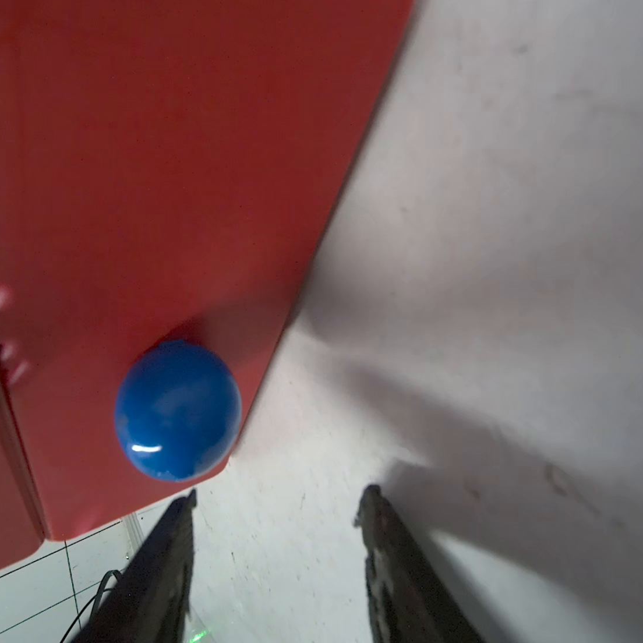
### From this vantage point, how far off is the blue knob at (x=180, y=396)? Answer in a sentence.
From the viewpoint of this photo, the blue knob at (x=180, y=396) is 3.6 inches away.

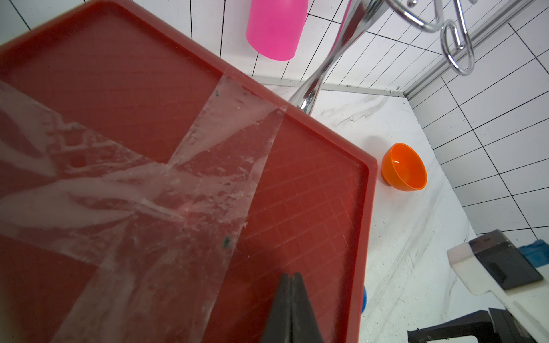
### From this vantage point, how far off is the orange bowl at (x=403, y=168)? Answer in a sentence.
From the viewpoint of this photo, the orange bowl at (x=403, y=168) is 18.6 inches away.

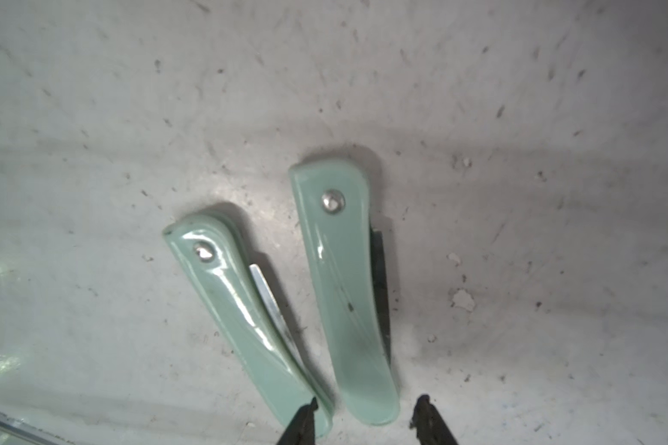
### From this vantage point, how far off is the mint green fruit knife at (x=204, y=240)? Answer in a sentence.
From the viewpoint of this photo, the mint green fruit knife at (x=204, y=240) is 3.6 inches away.

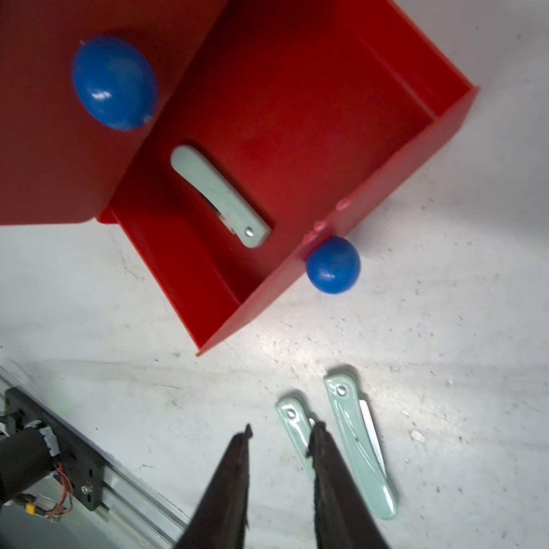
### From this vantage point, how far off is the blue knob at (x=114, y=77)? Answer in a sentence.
From the viewpoint of this photo, the blue knob at (x=114, y=77) is 4.5 inches away.

